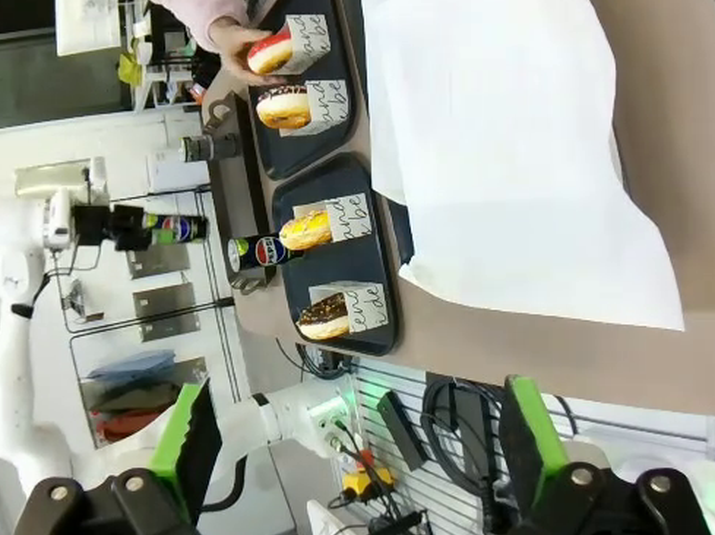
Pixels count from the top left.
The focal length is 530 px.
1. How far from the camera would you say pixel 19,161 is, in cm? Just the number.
303.5
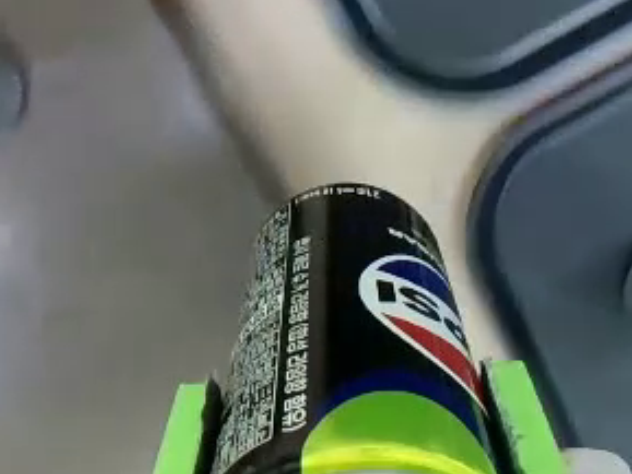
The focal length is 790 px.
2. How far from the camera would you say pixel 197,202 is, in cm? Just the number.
35.1
